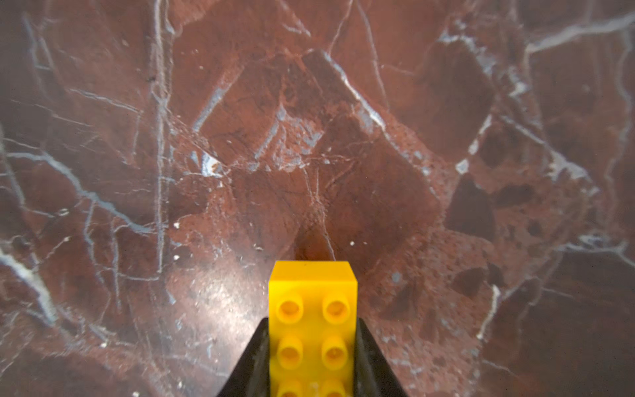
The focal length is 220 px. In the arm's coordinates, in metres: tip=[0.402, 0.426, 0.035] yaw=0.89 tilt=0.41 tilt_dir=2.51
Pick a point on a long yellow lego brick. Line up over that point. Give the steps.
Long yellow lego brick: pixel (313, 309)
Spot straight below the gripper: (311, 327)
Gap right in the picture ≈ 0.000 m
Gap up in the picture ≈ 0.016 m
Picture right, in the arm's axes = (cos(yaw), sin(yaw)) = (cos(0.89), sin(0.89)) = (0.629, 0.777)
Picture up, in the arm's axes = (-sin(yaw), cos(yaw)) = (-0.777, 0.629)
Move = gap right * picture right + gap up * picture up = 0.000 * (0.629, 0.777) + 0.016 * (-0.777, 0.629) = (-0.012, 0.010) m
Target = tip + move = (0.402, 0.426) + (-0.012, 0.010) = (0.390, 0.436) m
Length of the move = sqrt((-0.012)^2 + 0.010^2) = 0.016 m
Already lined up (within 0.02 m)? 0.016 < 0.02, so yes
